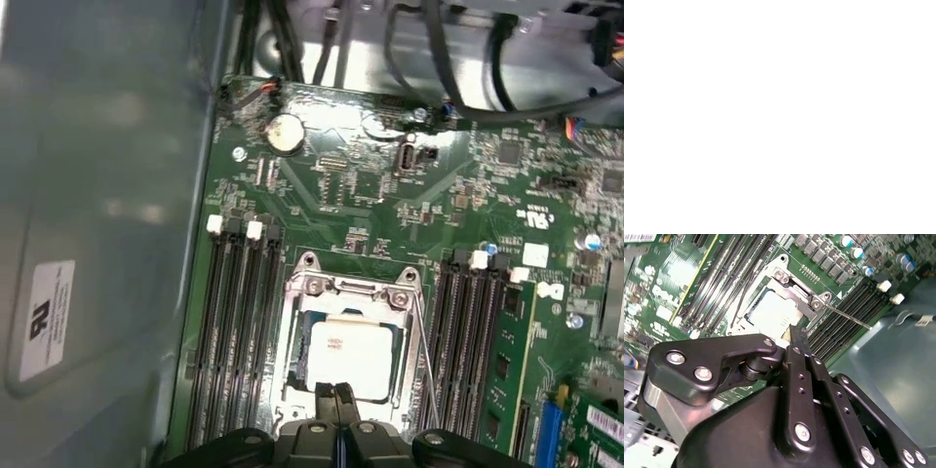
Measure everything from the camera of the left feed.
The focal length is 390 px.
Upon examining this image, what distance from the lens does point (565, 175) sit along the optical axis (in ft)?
0.668

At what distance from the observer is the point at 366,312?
0.667ft

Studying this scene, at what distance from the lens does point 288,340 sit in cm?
21.0

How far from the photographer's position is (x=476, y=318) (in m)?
0.205

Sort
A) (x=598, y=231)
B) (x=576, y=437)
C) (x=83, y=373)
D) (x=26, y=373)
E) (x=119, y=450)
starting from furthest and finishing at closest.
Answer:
(x=598, y=231) → (x=576, y=437) → (x=119, y=450) → (x=83, y=373) → (x=26, y=373)

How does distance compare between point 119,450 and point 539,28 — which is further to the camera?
point 539,28

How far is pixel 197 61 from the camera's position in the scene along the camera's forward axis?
18.0 cm

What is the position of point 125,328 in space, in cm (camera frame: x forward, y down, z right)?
(15.0, 3.5, -7.3)

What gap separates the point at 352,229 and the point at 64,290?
14.0cm

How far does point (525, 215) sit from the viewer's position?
210 millimetres

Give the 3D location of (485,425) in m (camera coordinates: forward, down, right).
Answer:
(0.201, 0.099, 0.091)

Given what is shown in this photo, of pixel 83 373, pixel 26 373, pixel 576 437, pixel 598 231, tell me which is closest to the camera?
pixel 26 373

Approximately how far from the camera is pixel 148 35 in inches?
5.16

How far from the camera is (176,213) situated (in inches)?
7.28

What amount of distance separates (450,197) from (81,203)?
0.175 m

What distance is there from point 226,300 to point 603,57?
0.220 m

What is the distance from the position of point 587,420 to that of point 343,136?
18.5 cm

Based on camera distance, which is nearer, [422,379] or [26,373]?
[26,373]

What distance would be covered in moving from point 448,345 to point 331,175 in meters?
0.112

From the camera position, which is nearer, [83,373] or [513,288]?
[83,373]

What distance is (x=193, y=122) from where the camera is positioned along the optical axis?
18.9cm

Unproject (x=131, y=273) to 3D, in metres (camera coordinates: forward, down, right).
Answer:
(0.147, 0.013, -0.069)

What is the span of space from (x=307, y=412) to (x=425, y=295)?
0.292 ft
